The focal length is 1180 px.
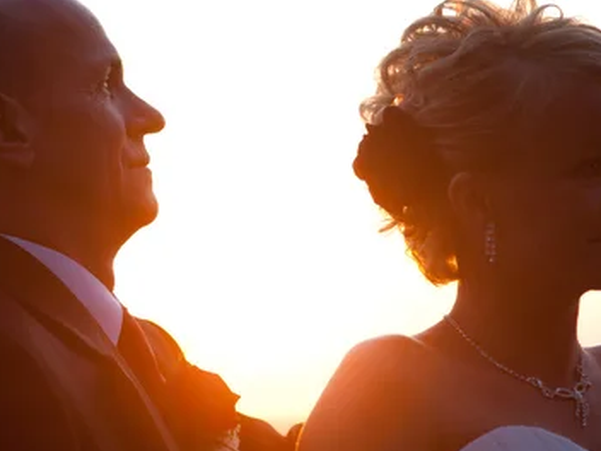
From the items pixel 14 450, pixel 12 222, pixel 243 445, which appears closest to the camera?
pixel 14 450

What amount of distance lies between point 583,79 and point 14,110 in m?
1.97

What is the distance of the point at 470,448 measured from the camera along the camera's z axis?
3773 mm

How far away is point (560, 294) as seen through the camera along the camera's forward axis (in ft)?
13.0

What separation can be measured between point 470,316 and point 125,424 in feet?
5.64

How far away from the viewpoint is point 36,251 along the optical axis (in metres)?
2.83

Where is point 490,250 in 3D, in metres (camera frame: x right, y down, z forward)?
(0.63, 0.08, 3.97)

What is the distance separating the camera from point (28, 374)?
253 cm

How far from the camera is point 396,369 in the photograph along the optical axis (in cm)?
386

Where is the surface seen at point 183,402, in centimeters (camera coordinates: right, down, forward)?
(-30, 45, 300)

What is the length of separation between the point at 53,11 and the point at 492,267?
178 cm

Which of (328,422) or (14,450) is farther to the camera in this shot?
(328,422)

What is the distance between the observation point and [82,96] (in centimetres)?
292

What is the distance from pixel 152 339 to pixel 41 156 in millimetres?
739

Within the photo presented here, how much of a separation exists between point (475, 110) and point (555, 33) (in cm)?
38

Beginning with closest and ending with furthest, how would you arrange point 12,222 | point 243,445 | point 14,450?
point 14,450 < point 12,222 < point 243,445

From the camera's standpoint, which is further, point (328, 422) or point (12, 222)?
point (328, 422)

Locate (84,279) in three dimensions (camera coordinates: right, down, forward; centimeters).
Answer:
(-53, 13, 288)

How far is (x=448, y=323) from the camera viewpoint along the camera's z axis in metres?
4.16

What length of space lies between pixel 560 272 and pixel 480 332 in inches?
14.2

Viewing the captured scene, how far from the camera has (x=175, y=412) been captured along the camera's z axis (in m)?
2.97

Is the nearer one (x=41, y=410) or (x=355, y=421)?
(x=41, y=410)

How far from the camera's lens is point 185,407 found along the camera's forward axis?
118 inches
